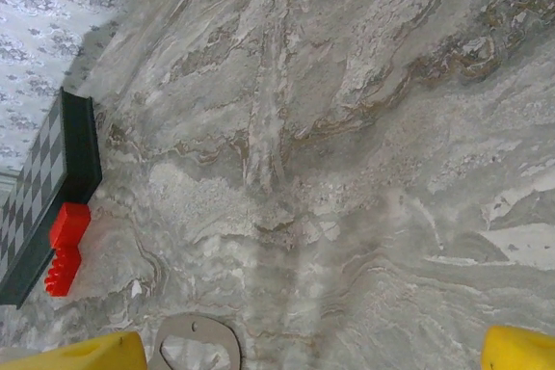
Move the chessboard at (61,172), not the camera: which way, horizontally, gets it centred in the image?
right

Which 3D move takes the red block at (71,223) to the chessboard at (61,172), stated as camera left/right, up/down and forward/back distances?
left: 14 millimeters, up: 66 millimeters, back: 1 millimeter

